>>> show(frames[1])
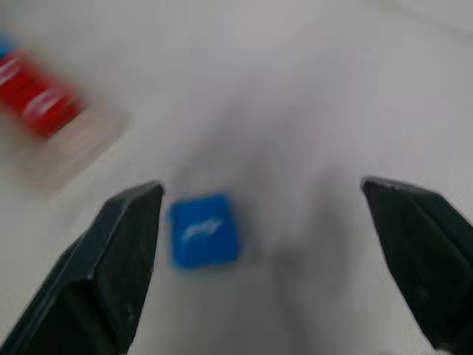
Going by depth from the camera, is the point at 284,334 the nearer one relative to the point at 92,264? no
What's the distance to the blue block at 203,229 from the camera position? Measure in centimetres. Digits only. 13.0
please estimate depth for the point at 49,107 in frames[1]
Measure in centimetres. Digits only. 17.3
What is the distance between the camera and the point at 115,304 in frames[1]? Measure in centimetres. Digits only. 6.3
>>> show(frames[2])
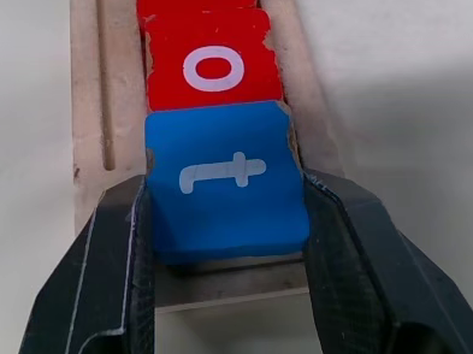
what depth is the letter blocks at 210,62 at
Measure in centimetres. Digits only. 11.0
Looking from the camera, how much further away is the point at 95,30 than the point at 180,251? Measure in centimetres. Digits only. 3.3
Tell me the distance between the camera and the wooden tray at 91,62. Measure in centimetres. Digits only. 11.6
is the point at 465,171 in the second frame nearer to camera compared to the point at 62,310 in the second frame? no
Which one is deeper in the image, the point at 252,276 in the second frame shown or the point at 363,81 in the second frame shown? point at 363,81 in the second frame shown
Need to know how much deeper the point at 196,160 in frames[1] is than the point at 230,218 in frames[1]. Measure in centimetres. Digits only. 2.2
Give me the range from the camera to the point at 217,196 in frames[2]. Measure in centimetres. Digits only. 9.1
